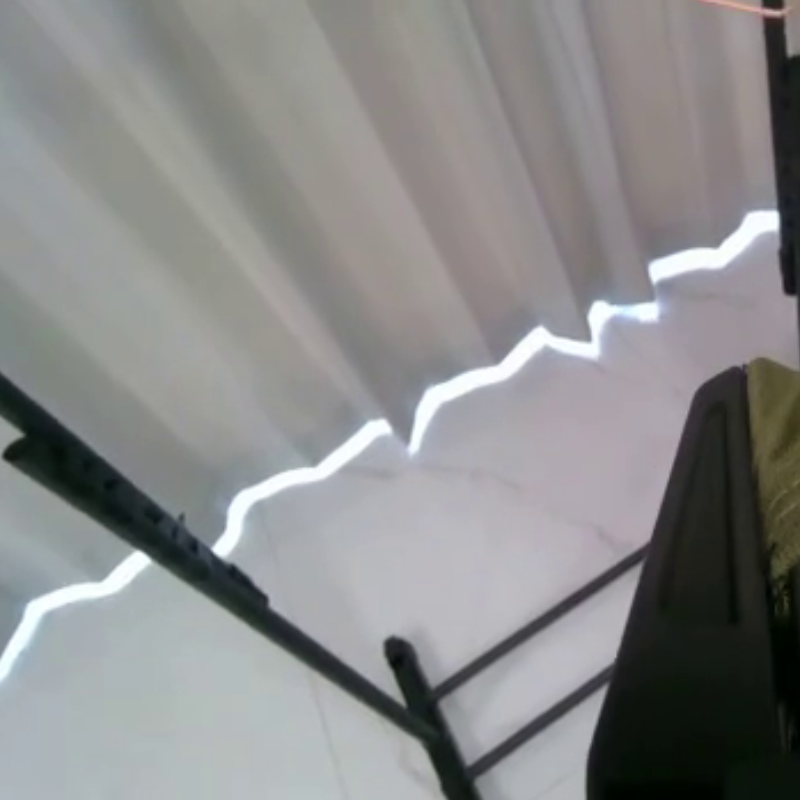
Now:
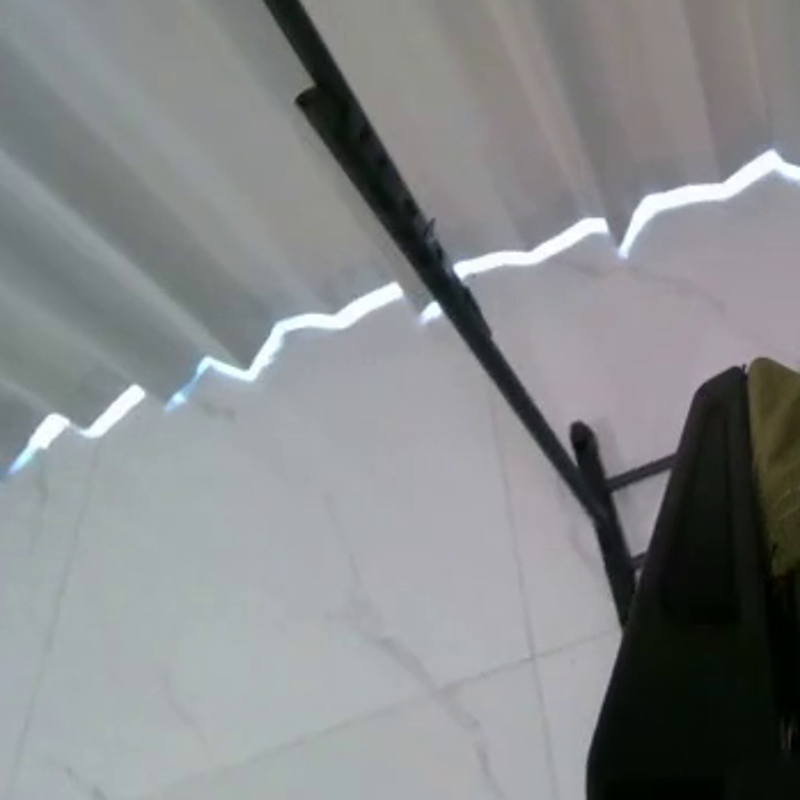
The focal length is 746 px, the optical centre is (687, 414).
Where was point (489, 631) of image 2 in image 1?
out of view
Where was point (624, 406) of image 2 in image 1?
[439, 612]
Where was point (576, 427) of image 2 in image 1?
[390, 643]
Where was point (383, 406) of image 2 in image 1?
[173, 668]
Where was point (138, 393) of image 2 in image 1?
out of view
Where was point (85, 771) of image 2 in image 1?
out of view
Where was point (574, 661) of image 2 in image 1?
out of view
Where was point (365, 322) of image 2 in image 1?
[138, 581]
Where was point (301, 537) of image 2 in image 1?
out of view
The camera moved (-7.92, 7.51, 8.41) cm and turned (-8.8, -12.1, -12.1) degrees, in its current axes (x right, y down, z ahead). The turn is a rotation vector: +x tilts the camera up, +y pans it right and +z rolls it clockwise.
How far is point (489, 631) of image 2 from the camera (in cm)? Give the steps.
Same point in image 1: out of view, so can't triangulate
Estimated depth ≈ 106.8 cm
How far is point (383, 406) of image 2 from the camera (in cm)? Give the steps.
Same point in image 1: (173, 668)
Lens distortion: too large to triangulate
Estimated depth ≈ 135.3 cm
